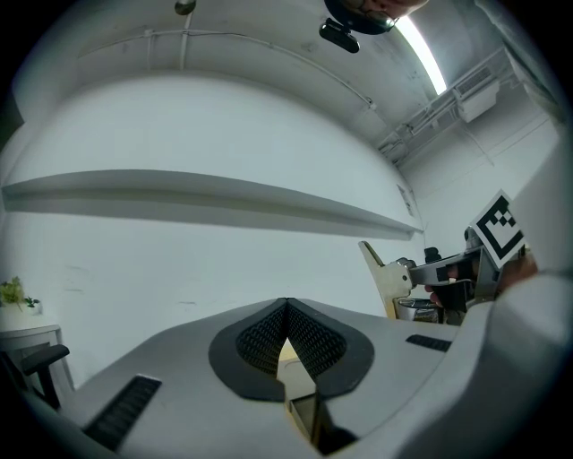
Give the depth of the spot at pixel <312, 106> relative to the camera. [millimeters]
Roughly 1398 millimeters

Please report the distance between the lens and the spot at pixel <282, 125>. [millimeters]
Roughly 873 millimeters

Compute the depth of the tan counter seen at <287, 354> in camera coordinates. [millimeters]
Roughly 462 millimeters

Who's farther from the camera here, the grey ledge seen at <207, 194> or the white wall seen at <178, 268>?
The grey ledge

Estimate the distance from the camera to the spot at pixel <341, 211>. [millimeters]
Roughly 926 millimeters

What depth does the camera see the spot at pixel <405, 298> at, in millimeters?
Roughly 155 millimeters

